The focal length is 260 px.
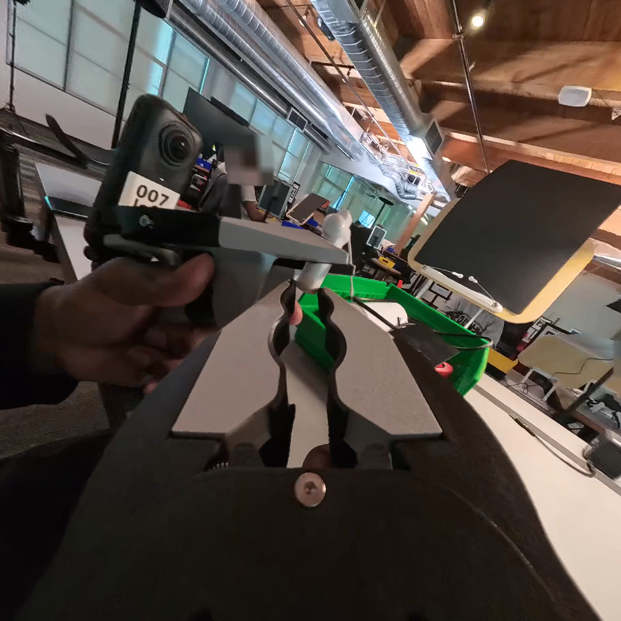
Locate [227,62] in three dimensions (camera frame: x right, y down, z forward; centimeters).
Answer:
(-149.2, -447.0, 470.3)

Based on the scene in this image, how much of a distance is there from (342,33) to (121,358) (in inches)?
145.08

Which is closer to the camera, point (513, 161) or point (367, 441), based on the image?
point (367, 441)

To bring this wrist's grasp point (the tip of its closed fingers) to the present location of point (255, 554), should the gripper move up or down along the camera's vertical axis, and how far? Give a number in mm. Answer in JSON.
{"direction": "down", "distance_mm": 55}

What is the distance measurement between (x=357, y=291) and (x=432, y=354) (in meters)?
0.160

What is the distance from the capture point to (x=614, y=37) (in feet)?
7.583

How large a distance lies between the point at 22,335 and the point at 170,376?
5.92 inches

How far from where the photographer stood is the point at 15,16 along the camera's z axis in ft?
11.062

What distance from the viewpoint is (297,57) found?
4.191 meters

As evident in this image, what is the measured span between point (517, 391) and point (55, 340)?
196.2cm

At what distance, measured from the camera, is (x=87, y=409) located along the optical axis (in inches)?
36.17

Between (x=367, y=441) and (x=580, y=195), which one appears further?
(x=580, y=195)

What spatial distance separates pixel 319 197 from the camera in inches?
128.52

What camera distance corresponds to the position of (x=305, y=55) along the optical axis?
4.477m

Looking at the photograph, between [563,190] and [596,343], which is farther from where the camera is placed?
[596,343]

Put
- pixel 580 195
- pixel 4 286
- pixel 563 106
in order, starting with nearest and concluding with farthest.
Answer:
pixel 4 286, pixel 580 195, pixel 563 106

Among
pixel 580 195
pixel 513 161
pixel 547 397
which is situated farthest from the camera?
pixel 547 397

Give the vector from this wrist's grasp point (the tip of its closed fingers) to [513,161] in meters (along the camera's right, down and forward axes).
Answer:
(0.582, -0.412, 0.591)

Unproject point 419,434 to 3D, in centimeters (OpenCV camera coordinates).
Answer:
(2.8, 3.1, 6.5)

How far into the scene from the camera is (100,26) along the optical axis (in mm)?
3986

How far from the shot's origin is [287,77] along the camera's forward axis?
183.11 inches

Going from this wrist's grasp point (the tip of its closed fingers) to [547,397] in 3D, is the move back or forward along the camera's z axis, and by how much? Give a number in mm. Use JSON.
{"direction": "forward", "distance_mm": 1368}

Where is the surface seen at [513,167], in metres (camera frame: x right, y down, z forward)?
(0.563, -0.398, 0.722)

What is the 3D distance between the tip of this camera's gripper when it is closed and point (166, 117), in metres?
0.147

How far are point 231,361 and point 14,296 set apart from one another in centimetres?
17.0

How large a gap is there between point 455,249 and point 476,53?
3888 mm

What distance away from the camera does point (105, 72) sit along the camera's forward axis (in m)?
4.233
